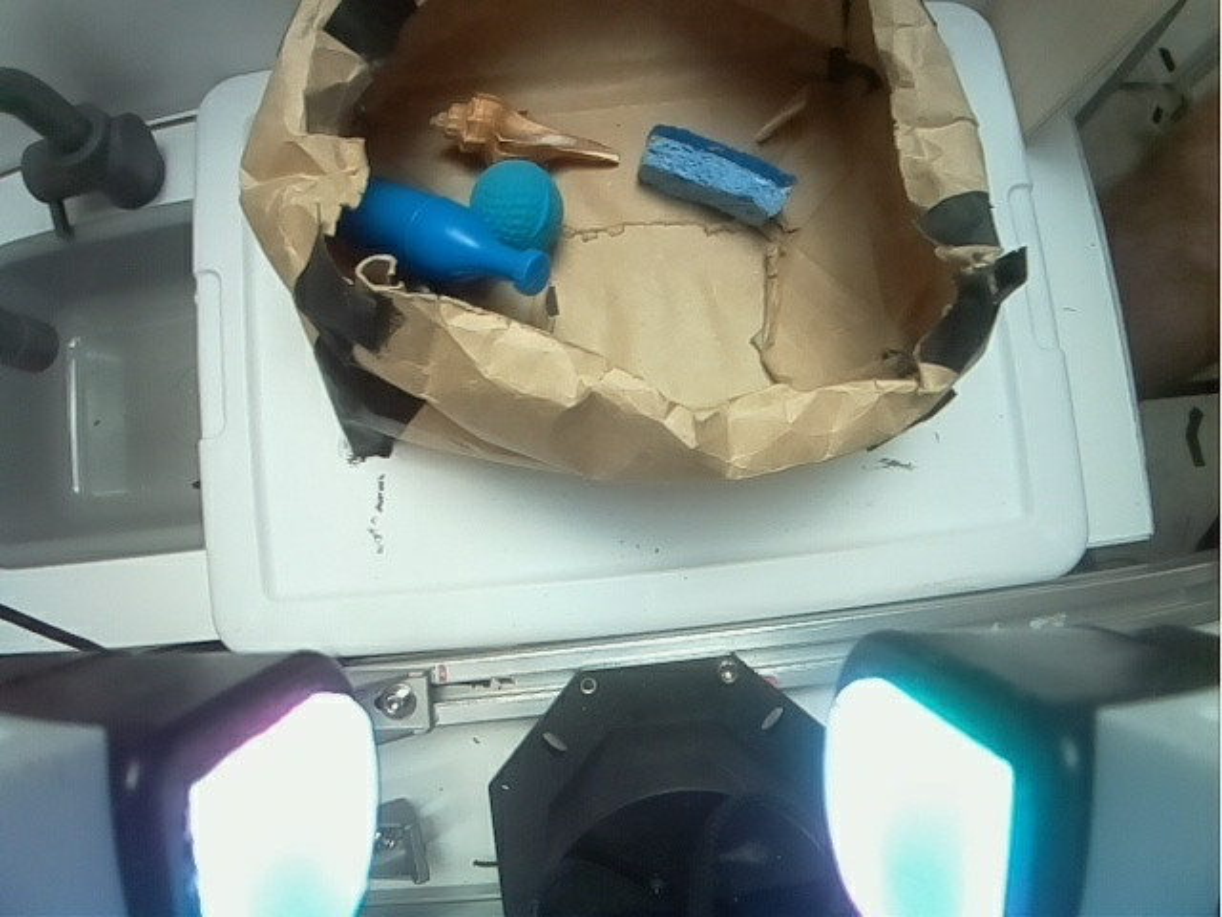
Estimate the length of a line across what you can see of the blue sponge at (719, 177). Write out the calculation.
Actual size ≈ 6.8 cm
Endpoints: (644, 151), (785, 201)
Size in pixels = √((785 - 644)² + (201 - 151)²) = 150 px
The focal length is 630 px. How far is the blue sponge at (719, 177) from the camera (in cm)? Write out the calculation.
Depth = focal length × actual size / size in pixels = 630 × 6.8 / 150 = 28.6 cm
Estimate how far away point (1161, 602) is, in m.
0.29
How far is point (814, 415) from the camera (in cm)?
19.3
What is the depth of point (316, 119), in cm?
19.1
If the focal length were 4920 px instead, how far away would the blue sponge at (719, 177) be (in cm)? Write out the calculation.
Depth = focal length × actual size / size in pixels = 4920 × 6.8 / 150 = 223.0 cm
